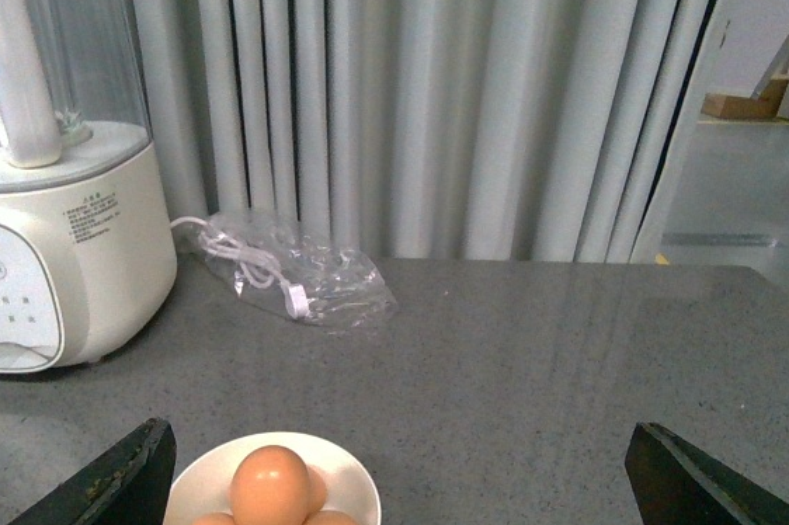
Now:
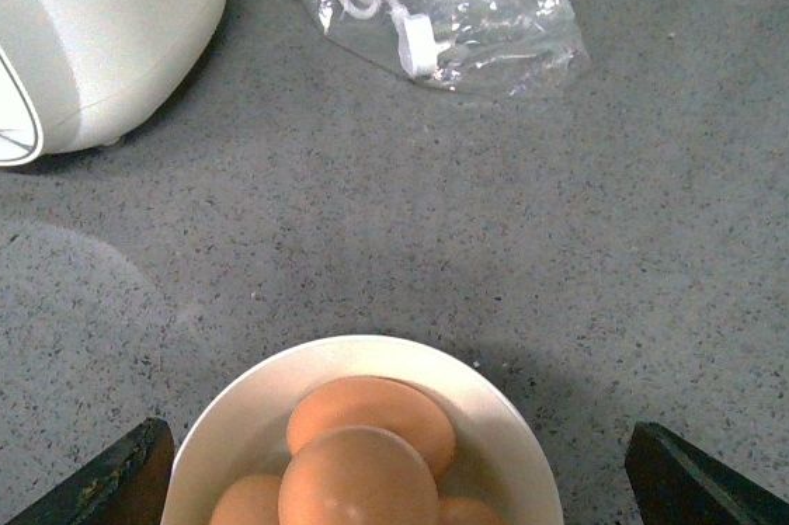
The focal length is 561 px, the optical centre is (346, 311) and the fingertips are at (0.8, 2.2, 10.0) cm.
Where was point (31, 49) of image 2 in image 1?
[71, 298]
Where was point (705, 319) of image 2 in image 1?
[470, 431]
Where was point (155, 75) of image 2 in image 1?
[134, 317]
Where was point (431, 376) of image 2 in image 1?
[312, 455]
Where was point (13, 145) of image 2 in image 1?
[38, 357]
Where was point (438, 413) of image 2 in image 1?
[315, 473]
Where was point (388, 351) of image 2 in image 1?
[285, 440]
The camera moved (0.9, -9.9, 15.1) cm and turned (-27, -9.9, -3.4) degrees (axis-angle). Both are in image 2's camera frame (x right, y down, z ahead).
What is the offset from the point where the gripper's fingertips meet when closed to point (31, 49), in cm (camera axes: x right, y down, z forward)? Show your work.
Match in image 1: (71, 298)
Lens distortion: small
With the camera's turn undone = (71, 298) rotated by (27, 9.9, 3.4) degrees = (166, 4)
Parallax in x = 166 - 31 = 135 px
Pixels from centre = 166 - 346 = -180 px
Depth = (focal length · move right - pixels from centre · move ahead) / parallax = (561 · 0.9 - (-180) · 15.1) / 135 = (504.9 - (-2718)) / 135 = 3222.9 / 135 = 23.9 cm
Right of the camera ≈ -13.6 cm
Down from the camera ≈ -11.3 cm
Offset = (right, down, depth) - fingertips = (-13.6, -11.3, 23.9) - (0.8, 2.2, 10.0) = (-14.4, -13.5, 13.9) cm
Would the fingertips close on that exact spot? no
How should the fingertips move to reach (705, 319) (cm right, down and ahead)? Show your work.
Match in image 1: (470, 431)
Lens distortion: small
With the camera's turn undone = (470, 431) rotated by (27, 9.9, 3.4) degrees = (580, 171)
Parallax in y = 171 - 319 = -148 px
Pixels from centre = 171 - 311 = -140 px
Depth = (focal length · move down - pixels from centre · move ahead) / parallax = (561 · (-9.9) - (-140) · 15.1) / (-148) = (-5553.9 - (-2114)) / (-148) = -3439.9 / (-148) = 23.2 cm
Right of the camera ≈ 15.0 cm
Down from the camera ≈ 0.3 cm
Offset = (right, down, depth) - fingertips = (15.0, 0.3, 23.2) - (0.8, 2.2, 10.0) = (14.2, -1.9, 13.2) cm
Would the fingertips close on that exact spot? no
